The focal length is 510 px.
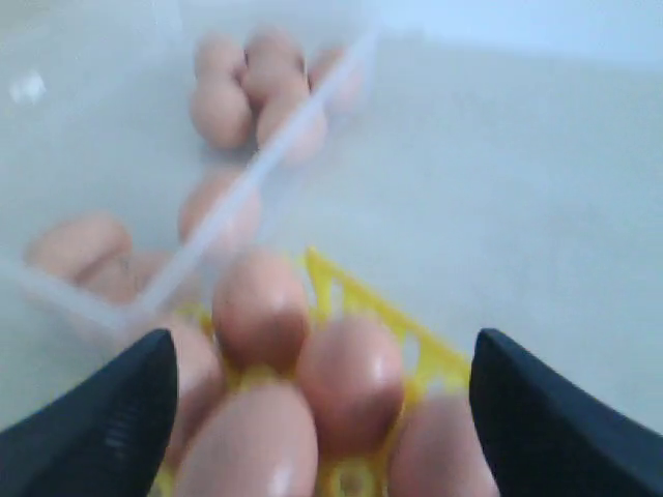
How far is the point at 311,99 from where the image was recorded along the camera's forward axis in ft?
1.072

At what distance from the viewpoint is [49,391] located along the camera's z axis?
25.5 cm

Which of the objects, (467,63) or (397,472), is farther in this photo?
(467,63)

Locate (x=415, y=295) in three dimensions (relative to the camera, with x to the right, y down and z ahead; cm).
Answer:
(4.9, 3.9, 29.2)

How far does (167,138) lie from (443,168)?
0.221 meters

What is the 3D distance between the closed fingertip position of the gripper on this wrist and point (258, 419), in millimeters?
40

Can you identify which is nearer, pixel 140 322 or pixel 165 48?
pixel 140 322

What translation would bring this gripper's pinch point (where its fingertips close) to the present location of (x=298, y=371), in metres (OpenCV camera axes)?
(-0.011, 0.020, 0.064)

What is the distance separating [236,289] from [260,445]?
2.68 inches

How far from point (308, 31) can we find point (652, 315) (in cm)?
35.5

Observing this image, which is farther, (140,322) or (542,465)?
(140,322)

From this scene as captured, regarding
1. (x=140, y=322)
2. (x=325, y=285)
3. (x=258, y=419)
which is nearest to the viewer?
(x=258, y=419)

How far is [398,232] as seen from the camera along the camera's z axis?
0.331 meters

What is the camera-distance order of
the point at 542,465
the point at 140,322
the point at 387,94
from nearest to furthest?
the point at 542,465, the point at 140,322, the point at 387,94

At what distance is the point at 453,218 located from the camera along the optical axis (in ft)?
1.114

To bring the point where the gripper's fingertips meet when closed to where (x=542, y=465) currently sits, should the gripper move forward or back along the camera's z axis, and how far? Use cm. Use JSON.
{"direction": "back", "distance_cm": 4.2}

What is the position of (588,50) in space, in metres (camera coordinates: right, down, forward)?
(0.243, -0.167, 0.485)

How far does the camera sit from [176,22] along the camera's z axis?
20.41 inches

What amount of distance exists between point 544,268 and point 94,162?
1.078 ft

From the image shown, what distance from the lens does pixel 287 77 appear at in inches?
15.14

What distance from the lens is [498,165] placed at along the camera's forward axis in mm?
381

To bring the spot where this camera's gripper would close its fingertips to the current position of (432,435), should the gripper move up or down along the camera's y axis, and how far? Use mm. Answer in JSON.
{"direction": "down", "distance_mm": 32}

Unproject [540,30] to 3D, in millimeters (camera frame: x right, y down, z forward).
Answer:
(199, -187, 488)

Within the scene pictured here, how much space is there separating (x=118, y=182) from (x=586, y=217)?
0.325 meters

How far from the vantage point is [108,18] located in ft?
1.489

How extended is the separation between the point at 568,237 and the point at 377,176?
0.133 metres

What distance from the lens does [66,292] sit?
21.2cm
